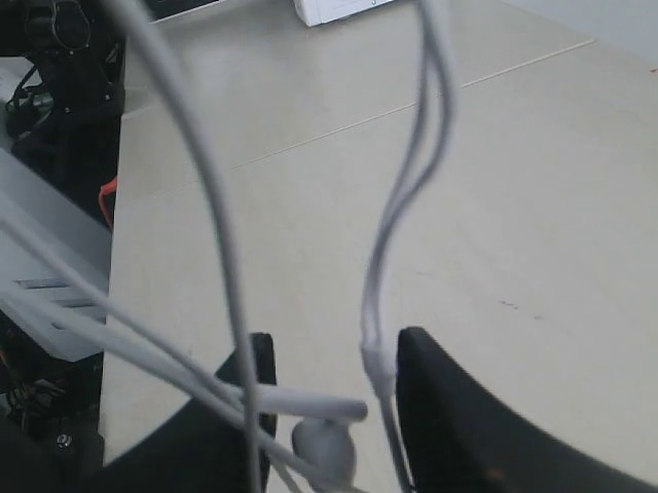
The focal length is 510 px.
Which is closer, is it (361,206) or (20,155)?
(361,206)

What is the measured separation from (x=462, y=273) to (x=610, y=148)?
9.27 inches

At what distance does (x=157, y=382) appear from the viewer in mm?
441

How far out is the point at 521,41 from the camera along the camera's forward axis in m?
0.780

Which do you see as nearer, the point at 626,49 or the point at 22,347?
the point at 626,49

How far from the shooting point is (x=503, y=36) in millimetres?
807

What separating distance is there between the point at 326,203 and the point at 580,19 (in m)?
0.487

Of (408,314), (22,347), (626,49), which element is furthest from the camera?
(22,347)

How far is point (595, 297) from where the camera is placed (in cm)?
41.1

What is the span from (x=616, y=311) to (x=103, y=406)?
0.425 m

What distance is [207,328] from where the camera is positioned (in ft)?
1.567

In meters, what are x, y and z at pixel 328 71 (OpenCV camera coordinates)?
(0.002, -0.263, 0.861)

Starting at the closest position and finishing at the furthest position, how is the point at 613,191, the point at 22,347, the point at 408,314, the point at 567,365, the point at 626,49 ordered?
the point at 567,365 → the point at 408,314 → the point at 613,191 → the point at 626,49 → the point at 22,347

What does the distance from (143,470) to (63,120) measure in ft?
3.322

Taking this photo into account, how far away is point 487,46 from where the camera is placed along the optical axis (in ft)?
2.595

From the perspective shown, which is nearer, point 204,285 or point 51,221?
point 204,285

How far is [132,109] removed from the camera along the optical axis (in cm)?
93.3

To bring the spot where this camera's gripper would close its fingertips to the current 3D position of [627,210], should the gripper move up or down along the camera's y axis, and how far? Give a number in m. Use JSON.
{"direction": "up", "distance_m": 0.049}

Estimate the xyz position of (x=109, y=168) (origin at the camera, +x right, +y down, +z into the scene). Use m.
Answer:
(-0.423, -0.111, 0.990)

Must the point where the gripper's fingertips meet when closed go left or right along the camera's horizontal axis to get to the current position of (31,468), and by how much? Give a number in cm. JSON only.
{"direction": "left", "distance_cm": 19.2}

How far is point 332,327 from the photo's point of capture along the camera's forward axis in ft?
1.466

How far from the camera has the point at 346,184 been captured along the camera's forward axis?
1.983ft

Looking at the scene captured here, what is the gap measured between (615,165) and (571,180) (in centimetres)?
4.8

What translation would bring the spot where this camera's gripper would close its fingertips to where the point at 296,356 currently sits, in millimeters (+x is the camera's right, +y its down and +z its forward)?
(-28, 77, 311)

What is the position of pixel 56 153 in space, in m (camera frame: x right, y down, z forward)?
(-0.586, -0.157, 1.104)

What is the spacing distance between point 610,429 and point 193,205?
1.624 ft

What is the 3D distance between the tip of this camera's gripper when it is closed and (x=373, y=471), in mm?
265
